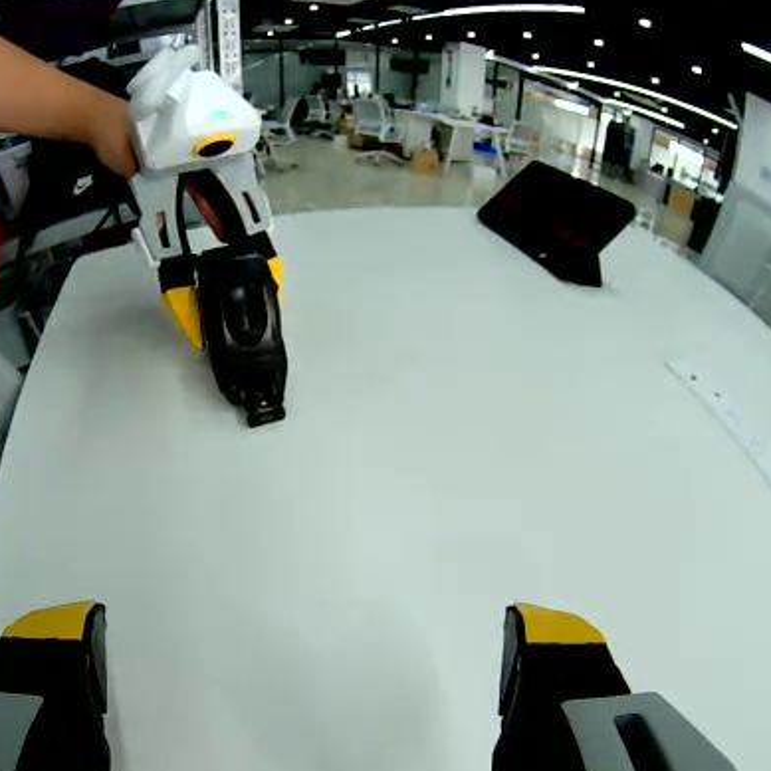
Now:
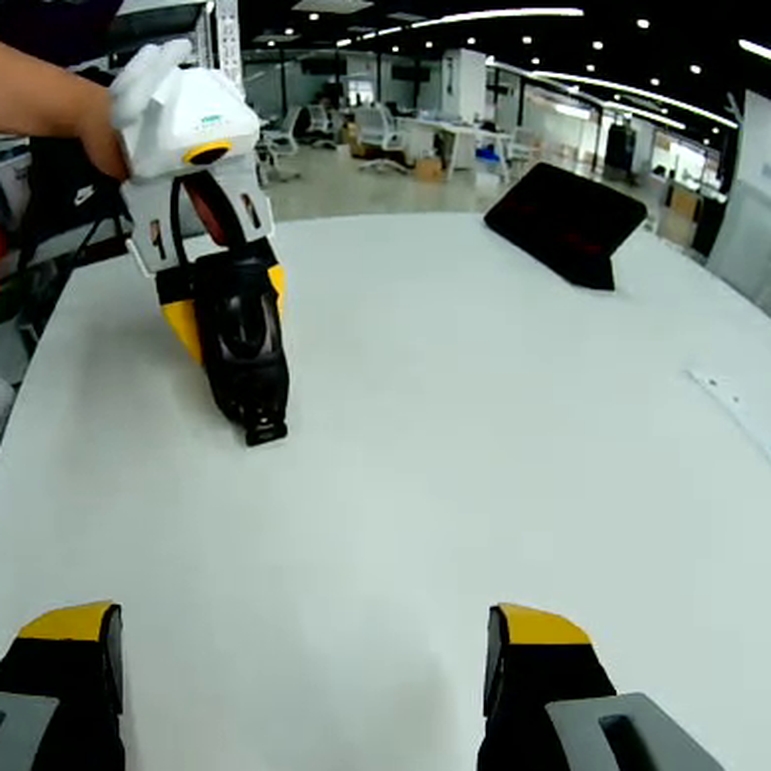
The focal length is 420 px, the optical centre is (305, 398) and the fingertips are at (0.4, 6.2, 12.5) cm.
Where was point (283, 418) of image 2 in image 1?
[282, 401]
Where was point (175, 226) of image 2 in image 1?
[179, 218]
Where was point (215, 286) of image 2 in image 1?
[219, 278]
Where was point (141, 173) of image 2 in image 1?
[152, 165]
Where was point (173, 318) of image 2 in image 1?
[175, 304]
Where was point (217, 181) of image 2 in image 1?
[219, 179]
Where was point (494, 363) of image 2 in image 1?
[483, 355]
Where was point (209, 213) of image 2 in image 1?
[209, 208]
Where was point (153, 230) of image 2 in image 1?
[159, 221]
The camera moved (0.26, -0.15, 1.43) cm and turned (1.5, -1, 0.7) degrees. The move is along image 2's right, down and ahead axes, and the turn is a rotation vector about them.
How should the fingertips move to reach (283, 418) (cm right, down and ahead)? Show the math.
In image 1: (282, 401)
Lens distortion: small
Corrected for the turn = (282, 401) rotated by (-1.5, 1, -0.7) degrees = (289, 412)
Disparity in x = 289 − 283 = 6 px, too small to triangulate
Estimated depth ≈ 24.0 cm
Right of the camera = (x − centre x) × depth / focal length = (283 − 305) × 24.0 / 420 = -1.3 cm
Down from the camera = (y − centre y) × depth / focal length = (418 − 398) × 24.0 / 420 = 1.1 cm
Offset = (right, down, depth) − fingertips = (-1.3, 1.1, 24.0) − (0.4, 6.2, 12.5) = (-1.7, -5.1, 11.5) cm
Is that point where the fingertips would close? no
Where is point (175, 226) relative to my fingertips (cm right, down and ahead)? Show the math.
In image 1: (179, 218)
Lens distortion: noticeable, but triangulation still works here
Corrected for the turn = (179, 218) rotated by (-1.5, 1, -0.7) degrees = (186, 233)
Disparity in x = 186 − 175 = 11 px
Pixels from centre = 186 − 305 = -119 px
Depth = (focal length × move right − pixels from centre × move ahead) / disparity = (420 × 0.26 − (-119) × 1.43) / 11 = (109.2 − (-170.17)) / 11 = 279.37 / 11 = 25.4 cm
Right of the camera ≈ -8.7 cm
Down from the camera ≈ -11.5 cm
Offset = (right, down, depth) − fingertips = (-8.7, -11.5, 25.4) − (0.4, 6.2, 12.5) = (-9.1, -17.7, 12.9) cm
Is that point where the fingertips would close? no
